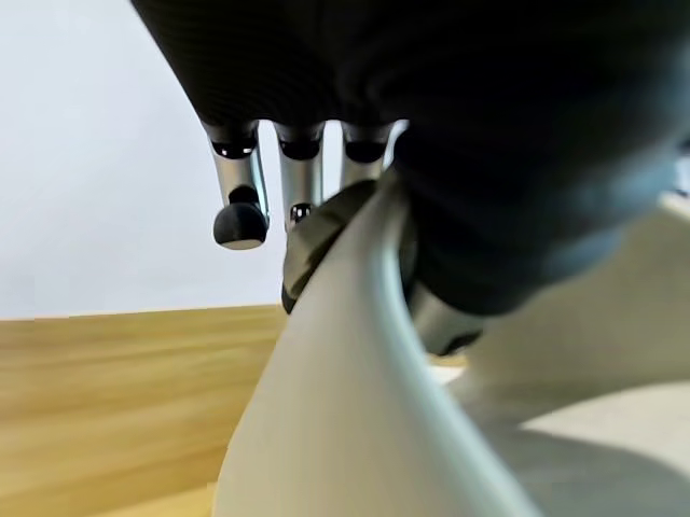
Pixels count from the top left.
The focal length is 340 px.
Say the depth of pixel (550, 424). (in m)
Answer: Depth: 0.140 meters.
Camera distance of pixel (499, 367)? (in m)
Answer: 0.154 meters.
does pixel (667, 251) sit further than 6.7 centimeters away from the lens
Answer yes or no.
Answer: yes
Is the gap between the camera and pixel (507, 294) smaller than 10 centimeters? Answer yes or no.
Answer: yes
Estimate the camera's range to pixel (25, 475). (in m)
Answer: 0.180 meters, roughly.
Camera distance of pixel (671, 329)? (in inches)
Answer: It's 4.9 inches away.
